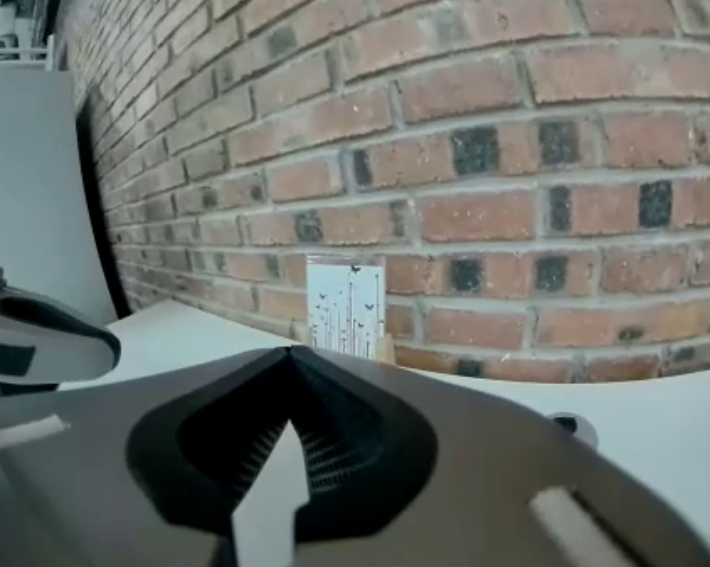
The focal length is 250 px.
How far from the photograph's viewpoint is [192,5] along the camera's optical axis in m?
0.197

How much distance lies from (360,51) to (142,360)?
0.518 meters

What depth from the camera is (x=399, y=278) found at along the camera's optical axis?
28.9 centimetres

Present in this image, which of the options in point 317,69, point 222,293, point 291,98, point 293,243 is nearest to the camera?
point 317,69

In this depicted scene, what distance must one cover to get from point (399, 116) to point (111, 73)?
30.91 inches

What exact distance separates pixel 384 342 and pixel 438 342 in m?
0.073

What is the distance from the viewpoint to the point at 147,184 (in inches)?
16.17

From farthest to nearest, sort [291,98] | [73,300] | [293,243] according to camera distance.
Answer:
[73,300], [293,243], [291,98]

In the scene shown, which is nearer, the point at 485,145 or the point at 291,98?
the point at 485,145

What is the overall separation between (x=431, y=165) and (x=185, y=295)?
543 mm

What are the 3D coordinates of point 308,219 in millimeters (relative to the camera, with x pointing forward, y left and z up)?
(299, 55, 77)

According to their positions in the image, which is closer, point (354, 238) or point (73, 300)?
point (354, 238)

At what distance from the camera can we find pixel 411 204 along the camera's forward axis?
0.818 ft

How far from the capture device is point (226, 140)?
0.959ft

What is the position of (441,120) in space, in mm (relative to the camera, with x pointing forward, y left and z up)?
(204, -87, 144)

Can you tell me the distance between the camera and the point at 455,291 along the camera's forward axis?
0.894 ft

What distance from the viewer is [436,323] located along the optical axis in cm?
29.6

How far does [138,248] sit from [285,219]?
1.769 ft

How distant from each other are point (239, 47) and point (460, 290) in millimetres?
411

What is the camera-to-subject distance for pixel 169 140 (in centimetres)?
33.4

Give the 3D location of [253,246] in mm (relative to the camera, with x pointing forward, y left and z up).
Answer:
(353, 150, 52)

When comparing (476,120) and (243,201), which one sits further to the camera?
(243,201)

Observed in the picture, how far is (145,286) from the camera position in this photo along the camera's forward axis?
591 millimetres
